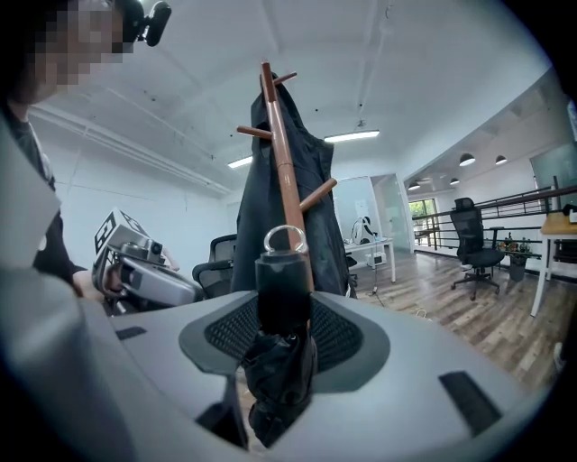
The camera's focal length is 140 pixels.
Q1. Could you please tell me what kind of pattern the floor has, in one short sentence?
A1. The floor has a wood-plank pattern in mixed brown and greyish tones.

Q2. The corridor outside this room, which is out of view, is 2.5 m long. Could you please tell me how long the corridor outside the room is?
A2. 2.5 m long

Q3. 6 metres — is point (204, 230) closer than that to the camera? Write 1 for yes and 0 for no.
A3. 1

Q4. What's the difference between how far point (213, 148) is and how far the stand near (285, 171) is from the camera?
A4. 2.83 metres

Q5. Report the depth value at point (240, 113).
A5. 2.28 metres

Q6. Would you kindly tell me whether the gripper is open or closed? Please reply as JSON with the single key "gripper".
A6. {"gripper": "closed"}

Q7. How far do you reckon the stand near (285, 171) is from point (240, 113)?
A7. 3.25 metres

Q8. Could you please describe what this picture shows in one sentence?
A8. In a bright office-like room, a gripper holds a black object with a metal ring on top in front of a wooden coat rack with dark clothing on it, while a person stands at the left with a handheld device.

